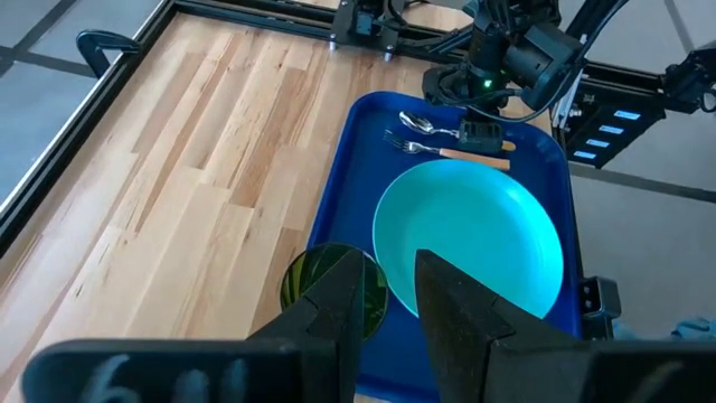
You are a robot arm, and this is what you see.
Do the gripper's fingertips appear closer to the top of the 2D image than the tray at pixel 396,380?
Yes.
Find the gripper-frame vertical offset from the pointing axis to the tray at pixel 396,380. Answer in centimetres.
Down: 28.1 cm.
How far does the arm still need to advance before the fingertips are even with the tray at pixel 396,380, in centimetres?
22.9 cm.
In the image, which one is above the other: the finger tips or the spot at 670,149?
The spot at 670,149.
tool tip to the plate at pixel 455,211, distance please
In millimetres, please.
444 mm.
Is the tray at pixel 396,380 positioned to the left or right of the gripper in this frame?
Right.
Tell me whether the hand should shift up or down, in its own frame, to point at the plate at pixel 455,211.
Down.
